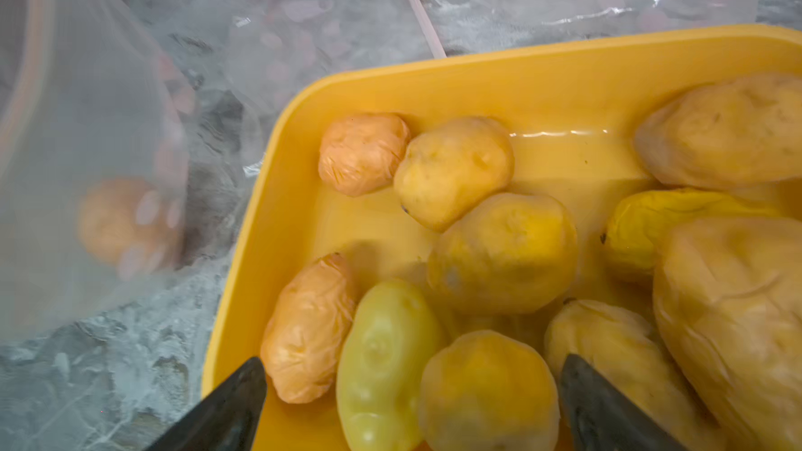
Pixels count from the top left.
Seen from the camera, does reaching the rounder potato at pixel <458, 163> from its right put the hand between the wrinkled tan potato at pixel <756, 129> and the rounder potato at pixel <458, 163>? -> yes
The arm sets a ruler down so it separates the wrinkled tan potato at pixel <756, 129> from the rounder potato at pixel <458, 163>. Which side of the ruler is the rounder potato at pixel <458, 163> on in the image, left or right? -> left
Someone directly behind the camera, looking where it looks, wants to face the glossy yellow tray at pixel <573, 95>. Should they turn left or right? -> right
